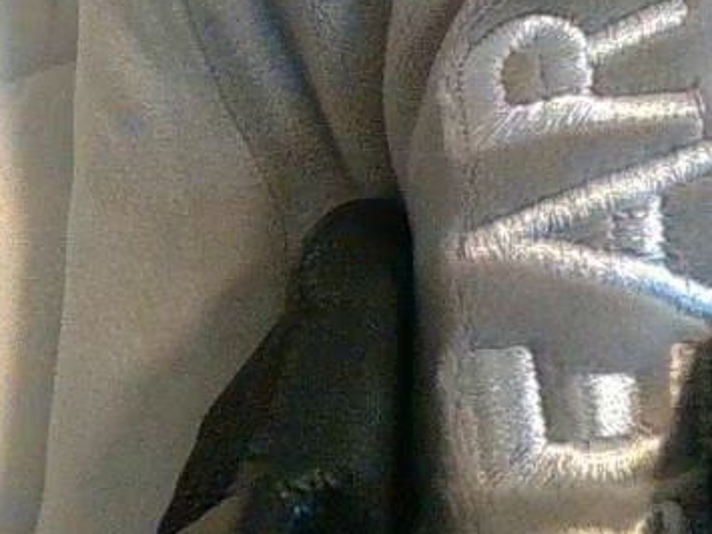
the camera and the spot at pixel (542,191) less than 100 millimetres apart? Yes or no? Yes.
In this image, is the spot at pixel (530,103) over 170 millimetres away from the camera? Yes or no? No.
What's the z-distance of the spot at pixel (512,5) from the camera? 80 millimetres.
Along the viewing direction, how far away is the spot at pixel (382,470)? 64 millimetres.
Where along the depth axis is the spot at pixel (105,386), counting from the camera? 111 millimetres.
